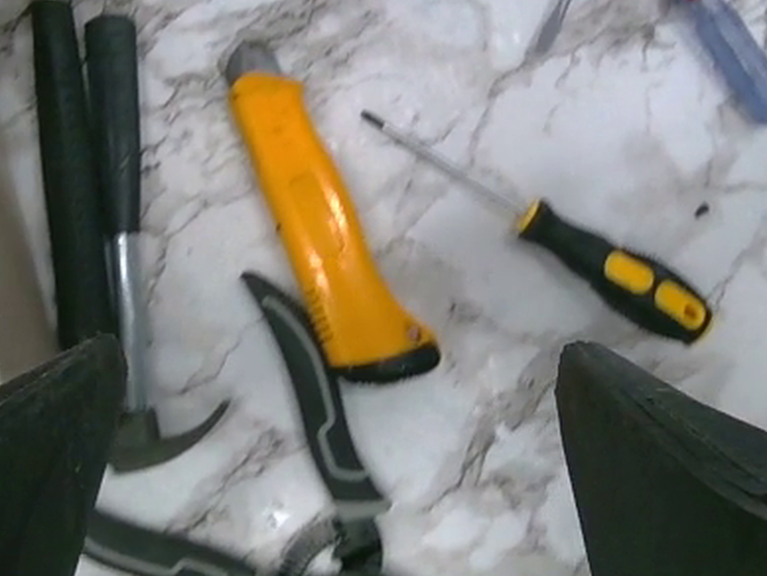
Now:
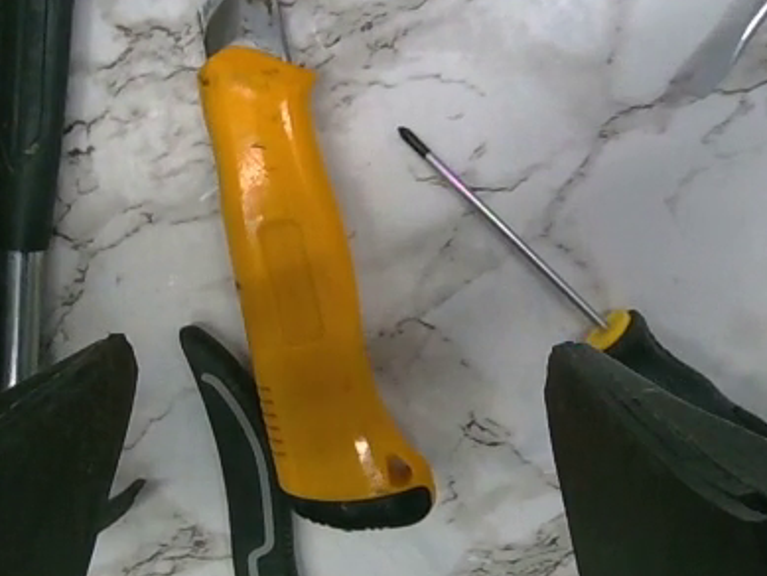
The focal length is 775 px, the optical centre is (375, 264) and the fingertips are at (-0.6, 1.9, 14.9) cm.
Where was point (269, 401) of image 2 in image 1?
[314, 300]
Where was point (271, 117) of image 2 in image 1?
[280, 112]
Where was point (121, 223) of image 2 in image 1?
[185, 212]
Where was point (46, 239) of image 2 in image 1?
[138, 228]
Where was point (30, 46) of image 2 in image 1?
[116, 95]
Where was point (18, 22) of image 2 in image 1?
[106, 82]
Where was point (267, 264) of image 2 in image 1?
[297, 205]
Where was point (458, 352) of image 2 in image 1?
[433, 254]
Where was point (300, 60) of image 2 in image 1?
[289, 79]
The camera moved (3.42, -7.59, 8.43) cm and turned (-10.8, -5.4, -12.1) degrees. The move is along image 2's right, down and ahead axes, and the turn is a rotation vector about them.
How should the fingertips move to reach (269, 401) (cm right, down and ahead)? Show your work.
Same point in image 1: (314, 300)
Lens distortion: small
With the camera's turn undone = (314, 300) rotated by (10.8, 5.4, 12.1) degrees = (396, 148)
Parallax in y = 148 - 401 = -253 px
Pixels from centre = 148 - 264 = -116 px
Depth = (focal length * move down - pixels from centre * move ahead) / parallax = (775 * (-7.59) - (-116) * 8.43) / (-253) = (-5882.25 - (-977.88)) / (-253) = -4904.37 / (-253) = 19.4 cm
Right of the camera = (x - centre x) * depth / focal length = (269 - 375) * 19.4 / 775 = -2.7 cm
Down from the camera = (y - centre y) * depth / focal length = (401 - 264) * 19.4 / 775 = 3.4 cm
Offset = (right, down, depth) - fingertips = (-2.7, 3.4, 19.4) - (-0.6, 1.9, 14.9) = (-2.1, 1.5, 4.5) cm
Between the fingers? no
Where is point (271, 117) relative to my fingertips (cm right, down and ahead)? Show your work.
Same point in image 1: (280, 112)
Lens distortion: small
With the camera's turn undone = (280, 112) rotated by (10.8, 5.4, 12.1) degrees = (401, -55)
Parallax in y = -55 - 117 = -172 px
Pixels from centre = -55 - 264 = -319 px
Depth = (focal length * move down - pixels from centre * move ahead) / parallax = (775 * (-7.59) - (-319) * 8.43) / (-172) = (-5882.25 - (-2689.17)) / (-172) = -3193.08 / (-172) = 18.6 cm
Right of the camera = (x - centre x) * depth / focal length = (271 - 375) * 18.6 / 775 = -2.5 cm
Down from the camera = (y - centre y) * depth / focal length = (117 - 264) * 18.6 / 775 = -3.5 cm
Offset = (right, down, depth) - fingertips = (-2.5, -3.5, 18.6) - (-0.6, 1.9, 14.9) = (-1.9, -5.4, 3.7) cm
Between the fingers? no
